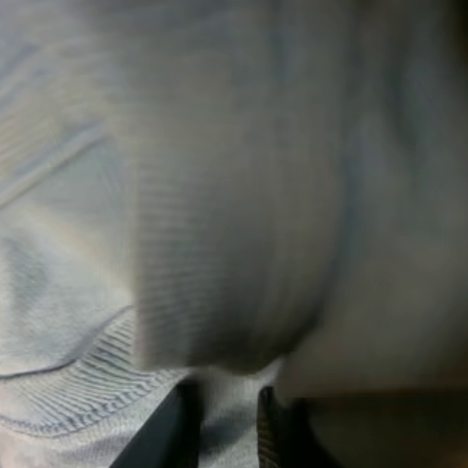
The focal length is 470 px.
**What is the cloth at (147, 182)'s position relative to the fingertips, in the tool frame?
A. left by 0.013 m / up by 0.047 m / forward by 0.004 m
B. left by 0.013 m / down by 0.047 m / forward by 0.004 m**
A

